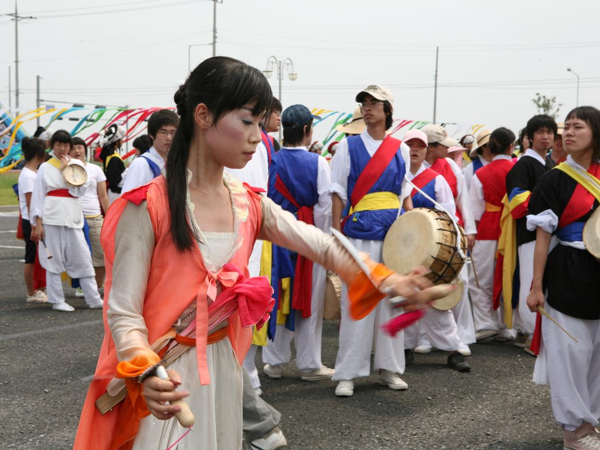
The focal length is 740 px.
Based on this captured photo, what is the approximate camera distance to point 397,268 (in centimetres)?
485

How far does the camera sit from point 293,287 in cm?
580

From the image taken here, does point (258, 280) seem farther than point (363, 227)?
No

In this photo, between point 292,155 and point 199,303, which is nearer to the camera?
point 199,303

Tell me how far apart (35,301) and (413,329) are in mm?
4684

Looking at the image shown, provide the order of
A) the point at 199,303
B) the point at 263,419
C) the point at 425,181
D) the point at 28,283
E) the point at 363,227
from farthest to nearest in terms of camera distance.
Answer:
the point at 28,283
the point at 425,181
the point at 363,227
the point at 263,419
the point at 199,303

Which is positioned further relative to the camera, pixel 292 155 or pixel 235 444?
pixel 292 155

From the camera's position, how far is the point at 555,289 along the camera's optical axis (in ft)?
14.0

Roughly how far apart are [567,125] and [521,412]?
77.0 inches

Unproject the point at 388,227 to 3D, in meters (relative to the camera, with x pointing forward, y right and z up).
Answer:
(5.39, 0.64, -0.02)

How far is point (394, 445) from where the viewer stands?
4.33m

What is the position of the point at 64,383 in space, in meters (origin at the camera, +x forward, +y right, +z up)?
(5.47, -1.75, -1.18)

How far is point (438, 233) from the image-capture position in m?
4.64

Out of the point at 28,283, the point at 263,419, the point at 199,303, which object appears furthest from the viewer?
the point at 28,283

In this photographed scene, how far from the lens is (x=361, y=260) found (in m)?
2.16

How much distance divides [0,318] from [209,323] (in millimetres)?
6255

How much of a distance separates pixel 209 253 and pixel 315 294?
146 inches

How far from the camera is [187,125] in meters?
2.31

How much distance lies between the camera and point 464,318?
22.2ft

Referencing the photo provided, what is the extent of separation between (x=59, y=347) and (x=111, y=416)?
4.74 metres

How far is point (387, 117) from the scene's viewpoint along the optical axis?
563 centimetres

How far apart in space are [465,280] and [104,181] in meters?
4.66

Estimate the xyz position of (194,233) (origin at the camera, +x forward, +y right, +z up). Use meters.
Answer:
(2.17, -0.31, -0.03)
